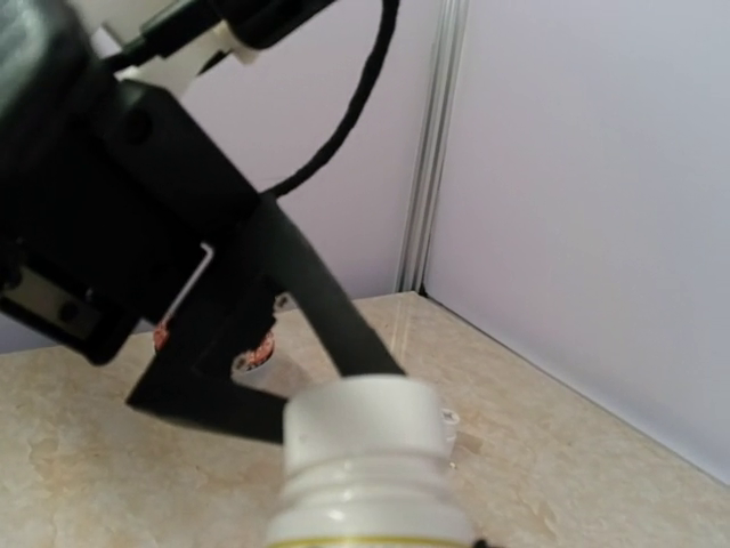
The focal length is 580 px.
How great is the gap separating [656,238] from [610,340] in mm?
142

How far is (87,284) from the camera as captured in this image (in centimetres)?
13.7

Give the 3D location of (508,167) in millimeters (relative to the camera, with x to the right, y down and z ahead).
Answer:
(208, -149, 793)

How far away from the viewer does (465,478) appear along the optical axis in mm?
517

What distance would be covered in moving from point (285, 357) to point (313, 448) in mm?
606

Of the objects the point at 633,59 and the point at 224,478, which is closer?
the point at 224,478

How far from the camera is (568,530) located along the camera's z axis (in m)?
0.463

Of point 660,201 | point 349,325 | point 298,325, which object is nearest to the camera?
point 349,325

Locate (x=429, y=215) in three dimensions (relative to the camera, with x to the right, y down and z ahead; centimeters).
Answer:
(11.3, -9.5, 93.0)

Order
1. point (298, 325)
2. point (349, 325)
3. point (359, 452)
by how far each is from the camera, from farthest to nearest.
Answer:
point (298, 325), point (349, 325), point (359, 452)

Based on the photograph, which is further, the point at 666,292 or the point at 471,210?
the point at 471,210

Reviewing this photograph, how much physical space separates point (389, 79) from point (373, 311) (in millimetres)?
337

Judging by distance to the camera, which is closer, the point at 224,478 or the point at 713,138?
the point at 224,478

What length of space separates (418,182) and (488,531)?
22.91 inches

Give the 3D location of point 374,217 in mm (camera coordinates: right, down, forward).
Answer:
(24, -88, 901)

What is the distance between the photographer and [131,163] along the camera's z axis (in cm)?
12.5

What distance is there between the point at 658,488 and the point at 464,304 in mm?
429

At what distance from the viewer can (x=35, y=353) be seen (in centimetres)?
60.8

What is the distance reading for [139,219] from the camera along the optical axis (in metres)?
0.139

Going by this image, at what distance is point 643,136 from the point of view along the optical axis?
0.617 metres

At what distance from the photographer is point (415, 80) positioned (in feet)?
2.782

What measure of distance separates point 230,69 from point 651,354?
60.8 cm

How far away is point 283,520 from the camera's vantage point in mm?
82
